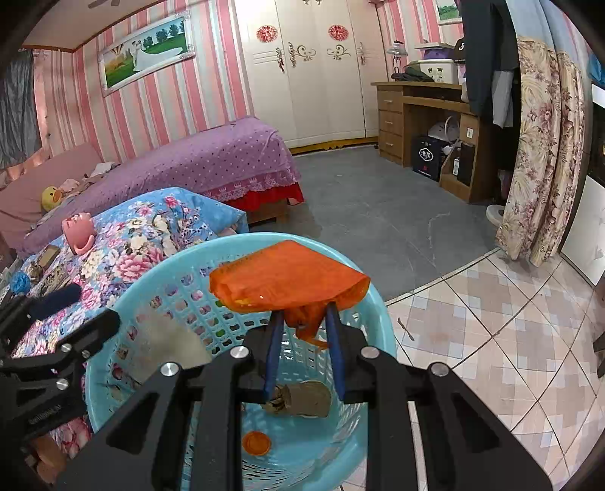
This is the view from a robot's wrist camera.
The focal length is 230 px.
Which is the closer of the two, the light blue plastic basket @ (181, 302) or the crumpled orange wrapper @ (287, 279)?
The crumpled orange wrapper
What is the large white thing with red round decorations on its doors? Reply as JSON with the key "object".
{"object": "wardrobe"}
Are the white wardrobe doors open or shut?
Shut
Which one is deeper in the image, the spot at (351, 288) or the spot at (441, 225)?
The spot at (441, 225)
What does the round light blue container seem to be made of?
Plastic
From the camera, how far is the brown crumpled scrap @ (302, 404)?
10.5 in
Is the spot at (176, 88) nearer to the point the photo was taken from than the orange cap @ (257, 444)? Reply YES or NO.
NO
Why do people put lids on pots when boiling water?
A lid traps heat, so the water boils faster.
